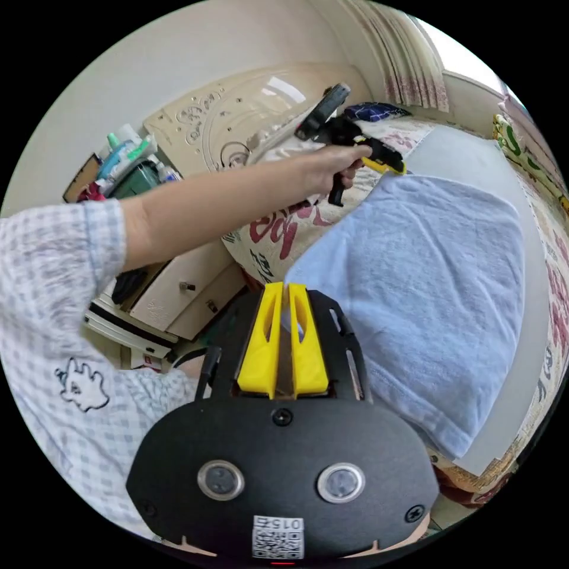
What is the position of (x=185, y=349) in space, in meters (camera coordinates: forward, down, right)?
(0.893, 0.384, -0.627)

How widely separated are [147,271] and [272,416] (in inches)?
28.66

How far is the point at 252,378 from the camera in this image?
2.40 inches

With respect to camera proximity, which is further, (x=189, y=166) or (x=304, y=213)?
(x=189, y=166)

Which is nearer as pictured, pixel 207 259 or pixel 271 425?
pixel 271 425

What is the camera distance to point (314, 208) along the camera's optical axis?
0.367 meters

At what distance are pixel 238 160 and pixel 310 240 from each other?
55.4 centimetres

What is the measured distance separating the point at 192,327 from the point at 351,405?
3.044 ft

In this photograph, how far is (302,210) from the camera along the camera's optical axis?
379 millimetres

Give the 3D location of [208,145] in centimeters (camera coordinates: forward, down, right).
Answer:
(71.3, -84.6, -45.9)

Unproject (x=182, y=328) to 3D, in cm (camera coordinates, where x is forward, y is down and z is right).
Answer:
(75.7, 20.8, -53.2)

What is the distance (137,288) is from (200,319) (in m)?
0.351

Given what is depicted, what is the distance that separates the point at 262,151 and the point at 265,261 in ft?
0.927

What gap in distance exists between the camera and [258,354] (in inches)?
2.77

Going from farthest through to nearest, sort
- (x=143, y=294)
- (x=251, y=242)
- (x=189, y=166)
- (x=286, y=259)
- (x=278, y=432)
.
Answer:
1. (x=189, y=166)
2. (x=143, y=294)
3. (x=251, y=242)
4. (x=286, y=259)
5. (x=278, y=432)

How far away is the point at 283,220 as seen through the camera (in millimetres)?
384

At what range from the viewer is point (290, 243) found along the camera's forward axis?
0.334 meters

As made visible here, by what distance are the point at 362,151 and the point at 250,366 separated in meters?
0.286

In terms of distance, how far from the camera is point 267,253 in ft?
1.207

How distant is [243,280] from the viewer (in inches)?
32.38

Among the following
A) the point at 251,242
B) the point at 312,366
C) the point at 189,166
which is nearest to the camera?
the point at 312,366

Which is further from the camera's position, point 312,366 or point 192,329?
point 192,329

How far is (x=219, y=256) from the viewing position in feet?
2.157
